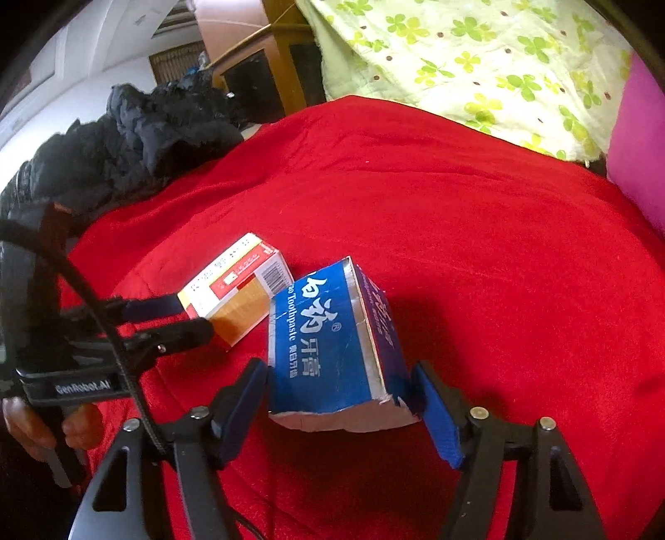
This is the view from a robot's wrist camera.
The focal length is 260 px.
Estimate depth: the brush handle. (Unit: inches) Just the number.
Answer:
no brush handle in this image
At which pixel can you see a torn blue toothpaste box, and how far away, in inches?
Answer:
333,345, 4.2 inches
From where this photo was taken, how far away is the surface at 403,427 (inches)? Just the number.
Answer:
4.4
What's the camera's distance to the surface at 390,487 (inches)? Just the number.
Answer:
3.7
